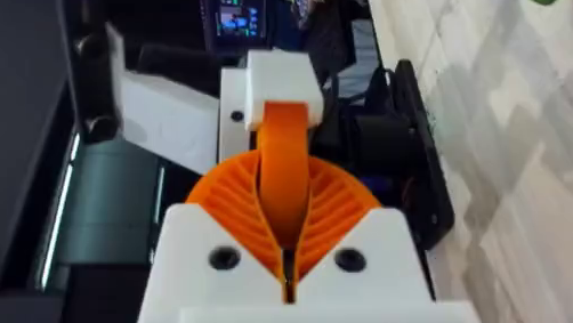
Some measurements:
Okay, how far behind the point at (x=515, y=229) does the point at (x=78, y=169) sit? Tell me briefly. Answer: 9.0 feet, approximately.
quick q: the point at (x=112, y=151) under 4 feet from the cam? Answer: No
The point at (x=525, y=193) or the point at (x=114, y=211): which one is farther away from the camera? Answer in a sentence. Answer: That would be the point at (x=114, y=211).
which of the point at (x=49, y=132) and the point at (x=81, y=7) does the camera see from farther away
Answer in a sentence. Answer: The point at (x=49, y=132) is further away.
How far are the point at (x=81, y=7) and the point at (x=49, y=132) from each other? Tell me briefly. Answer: 8.2 feet or so.
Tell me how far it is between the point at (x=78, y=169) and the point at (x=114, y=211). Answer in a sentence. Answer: It comes to 1.4 feet.
